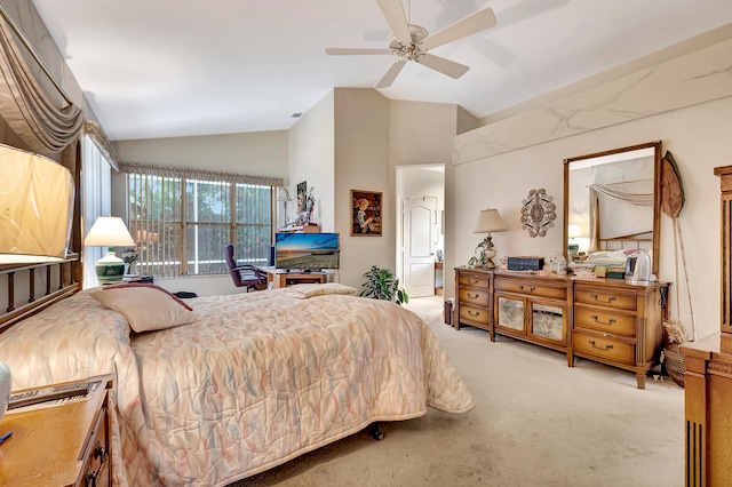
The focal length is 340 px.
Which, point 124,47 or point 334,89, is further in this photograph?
point 334,89

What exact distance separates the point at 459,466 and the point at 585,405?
1250 mm

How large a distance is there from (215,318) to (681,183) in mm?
3768

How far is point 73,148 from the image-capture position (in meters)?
2.43

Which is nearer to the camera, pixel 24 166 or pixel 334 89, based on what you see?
pixel 24 166

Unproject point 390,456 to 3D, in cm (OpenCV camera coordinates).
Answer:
(13, 115, 182)

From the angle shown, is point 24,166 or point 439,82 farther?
point 439,82

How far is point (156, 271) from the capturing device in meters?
5.38

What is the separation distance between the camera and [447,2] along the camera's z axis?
9.39ft

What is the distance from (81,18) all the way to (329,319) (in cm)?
264

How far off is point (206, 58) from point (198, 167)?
9.47ft

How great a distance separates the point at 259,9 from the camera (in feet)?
8.64

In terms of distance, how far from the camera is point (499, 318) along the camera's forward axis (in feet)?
12.6

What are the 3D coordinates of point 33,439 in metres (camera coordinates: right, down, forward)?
(-0.74, 0.44, 0.75)

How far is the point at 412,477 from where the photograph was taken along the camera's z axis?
167cm

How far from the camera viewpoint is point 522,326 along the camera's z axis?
141 inches

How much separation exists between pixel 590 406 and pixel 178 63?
14.7ft

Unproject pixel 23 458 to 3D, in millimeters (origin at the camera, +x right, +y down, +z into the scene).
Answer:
(-692, 436, 684)

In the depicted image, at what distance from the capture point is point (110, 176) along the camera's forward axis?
4.96 metres

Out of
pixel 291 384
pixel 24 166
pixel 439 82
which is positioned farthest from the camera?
pixel 439 82

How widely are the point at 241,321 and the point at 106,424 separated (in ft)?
2.90

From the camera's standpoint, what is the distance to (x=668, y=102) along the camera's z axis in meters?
2.90

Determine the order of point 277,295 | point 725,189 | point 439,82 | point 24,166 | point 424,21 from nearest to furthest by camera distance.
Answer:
point 24,166, point 725,189, point 277,295, point 424,21, point 439,82
